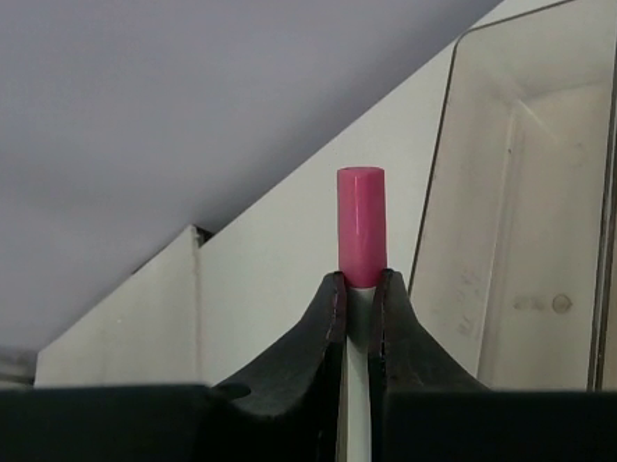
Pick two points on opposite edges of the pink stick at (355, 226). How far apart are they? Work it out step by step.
Physical span ≈ 1.1 cm
Edge pixels: (339, 227), (385, 226)
Span in pixels = √((385 - 339)² + (227 - 226)²) = 46 px
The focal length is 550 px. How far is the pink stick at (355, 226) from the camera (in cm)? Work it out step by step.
Distance = focal length · physical span / span in pixels = 550 · 1.1 / 46 = 13.2 cm
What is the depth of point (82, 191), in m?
0.419
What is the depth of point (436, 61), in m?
0.353
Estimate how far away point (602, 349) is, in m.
0.163
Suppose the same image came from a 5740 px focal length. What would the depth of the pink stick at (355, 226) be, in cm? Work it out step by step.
Distance = focal length · physical span / span in pixels = 5740 · 1.1 / 46 = 137.3 cm
